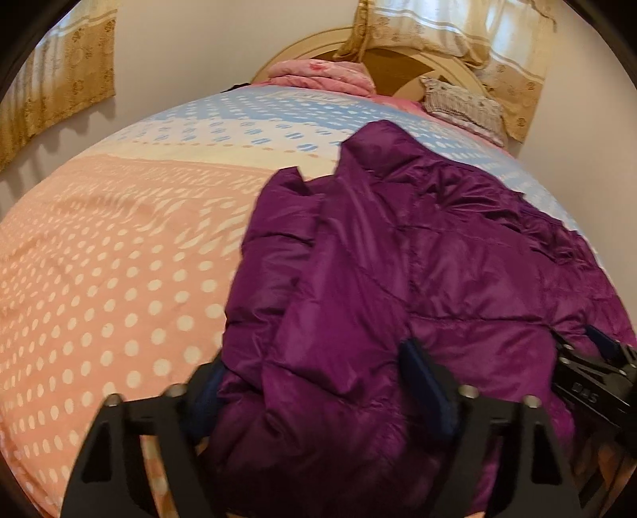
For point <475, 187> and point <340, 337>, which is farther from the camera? point <475, 187>
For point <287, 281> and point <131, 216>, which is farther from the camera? point <131, 216>
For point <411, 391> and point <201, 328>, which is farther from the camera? point <201, 328>
